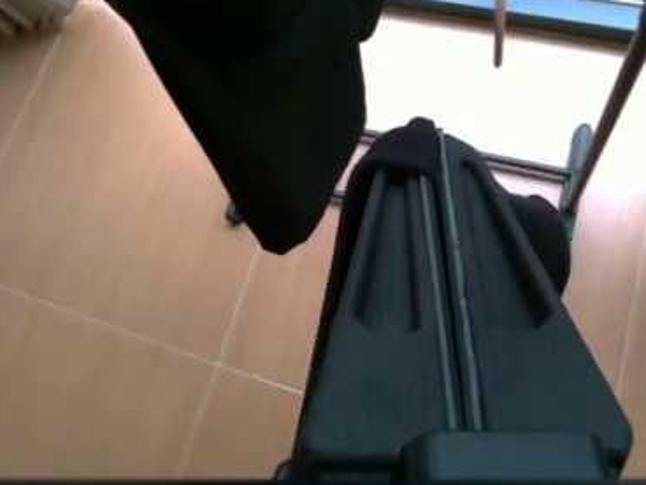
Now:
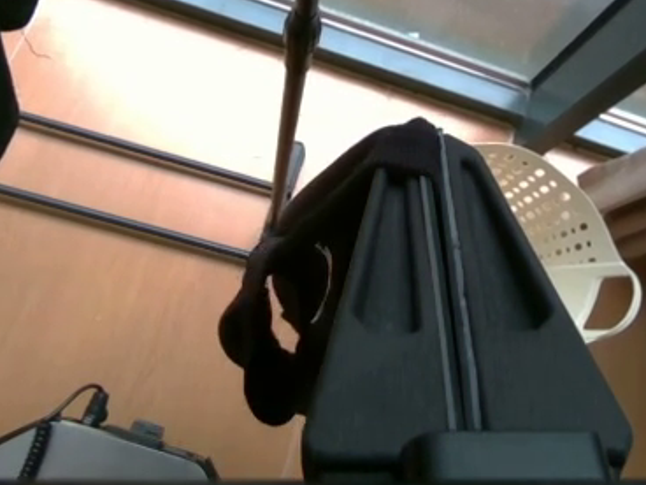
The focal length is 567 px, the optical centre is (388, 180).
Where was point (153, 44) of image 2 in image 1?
[432, 48]
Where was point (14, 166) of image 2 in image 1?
hidden
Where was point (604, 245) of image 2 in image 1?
out of view
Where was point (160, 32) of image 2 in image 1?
[437, 36]
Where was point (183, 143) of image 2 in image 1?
[469, 136]
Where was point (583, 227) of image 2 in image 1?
out of view
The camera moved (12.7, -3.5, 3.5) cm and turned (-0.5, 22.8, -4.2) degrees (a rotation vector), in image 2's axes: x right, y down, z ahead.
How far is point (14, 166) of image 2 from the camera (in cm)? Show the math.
In image 1: hidden, so can't triangulate
Depth by eye ~ 118.9 cm
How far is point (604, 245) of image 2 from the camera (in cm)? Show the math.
In image 1: out of view, so can't triangulate
Depth by eye ~ 105.7 cm
